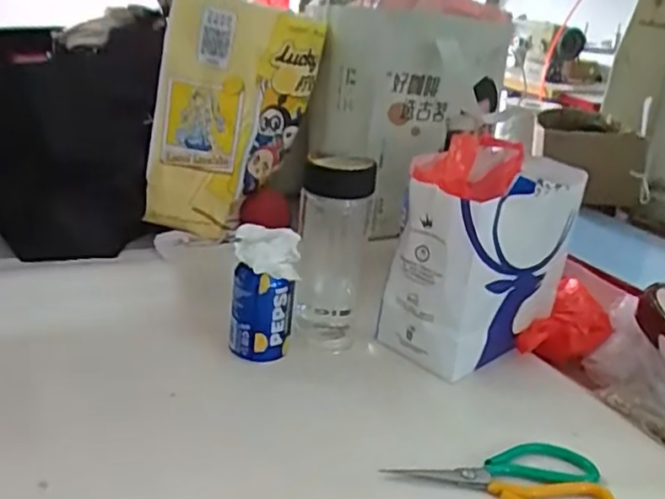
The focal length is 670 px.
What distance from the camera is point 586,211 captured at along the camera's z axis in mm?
1241

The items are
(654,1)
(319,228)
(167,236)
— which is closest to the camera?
(319,228)

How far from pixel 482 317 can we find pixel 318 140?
366mm

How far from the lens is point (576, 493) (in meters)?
0.569

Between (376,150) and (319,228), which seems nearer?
(319,228)

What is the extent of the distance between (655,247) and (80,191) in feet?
3.278

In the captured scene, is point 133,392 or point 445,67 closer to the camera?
point 133,392

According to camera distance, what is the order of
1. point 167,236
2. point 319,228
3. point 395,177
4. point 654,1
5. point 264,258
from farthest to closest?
1. point 654,1
2. point 395,177
3. point 167,236
4. point 319,228
5. point 264,258

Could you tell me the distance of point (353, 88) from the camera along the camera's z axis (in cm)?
93.3

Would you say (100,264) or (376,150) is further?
(376,150)

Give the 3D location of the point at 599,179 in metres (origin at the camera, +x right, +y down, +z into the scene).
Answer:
(0.471, -0.123, 1.179)

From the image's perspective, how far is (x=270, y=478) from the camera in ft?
1.902

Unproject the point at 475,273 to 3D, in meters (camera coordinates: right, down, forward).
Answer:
(0.147, 0.025, 0.686)

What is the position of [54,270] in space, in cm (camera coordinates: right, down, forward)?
(-31.3, 2.3, 75.2)

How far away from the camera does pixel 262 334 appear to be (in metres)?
0.701

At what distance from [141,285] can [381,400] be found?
0.313 meters

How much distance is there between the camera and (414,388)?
701 mm

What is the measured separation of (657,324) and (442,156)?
0.319m

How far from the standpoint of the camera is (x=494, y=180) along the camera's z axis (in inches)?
32.67

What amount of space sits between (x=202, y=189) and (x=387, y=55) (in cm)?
30.5

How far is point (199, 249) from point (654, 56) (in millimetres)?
928

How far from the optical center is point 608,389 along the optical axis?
2.567 feet

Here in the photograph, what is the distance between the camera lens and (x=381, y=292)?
790 millimetres
